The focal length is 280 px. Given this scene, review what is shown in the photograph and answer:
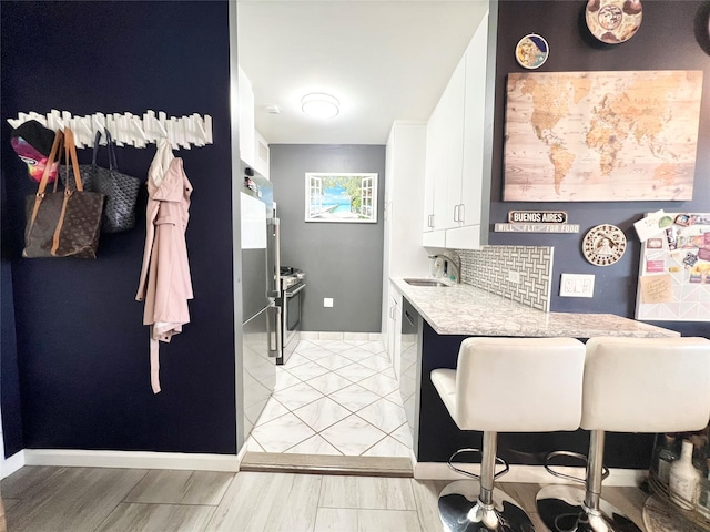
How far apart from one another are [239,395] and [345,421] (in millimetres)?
832

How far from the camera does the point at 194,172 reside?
59.8 inches

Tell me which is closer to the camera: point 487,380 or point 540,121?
point 487,380

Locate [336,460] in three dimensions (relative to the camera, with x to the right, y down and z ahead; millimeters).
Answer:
(-108, 1152, 1680)

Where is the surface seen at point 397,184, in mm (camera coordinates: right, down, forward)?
(469, -896, 3119)

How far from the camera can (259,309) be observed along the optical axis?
6.71ft

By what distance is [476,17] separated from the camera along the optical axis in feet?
5.39

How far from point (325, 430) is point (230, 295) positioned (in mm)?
1164

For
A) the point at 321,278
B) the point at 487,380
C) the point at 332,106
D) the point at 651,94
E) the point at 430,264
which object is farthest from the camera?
the point at 321,278

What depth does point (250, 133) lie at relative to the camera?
6.58 feet

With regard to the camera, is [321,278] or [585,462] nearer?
[585,462]

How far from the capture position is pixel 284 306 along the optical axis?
297cm

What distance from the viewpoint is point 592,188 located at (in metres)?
1.45

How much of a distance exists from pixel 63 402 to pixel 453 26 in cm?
316

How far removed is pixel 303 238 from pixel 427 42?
255 cm

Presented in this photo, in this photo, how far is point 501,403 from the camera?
110 cm

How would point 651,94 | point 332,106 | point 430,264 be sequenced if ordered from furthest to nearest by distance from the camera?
1. point 430,264
2. point 332,106
3. point 651,94

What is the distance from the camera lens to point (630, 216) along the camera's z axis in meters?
1.47

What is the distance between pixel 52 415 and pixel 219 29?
91.3 inches

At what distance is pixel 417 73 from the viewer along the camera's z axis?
7.16ft

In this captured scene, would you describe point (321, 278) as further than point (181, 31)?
Yes

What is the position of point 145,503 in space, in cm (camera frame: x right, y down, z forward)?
(-105, 119, 142)

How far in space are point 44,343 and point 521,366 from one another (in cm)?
242
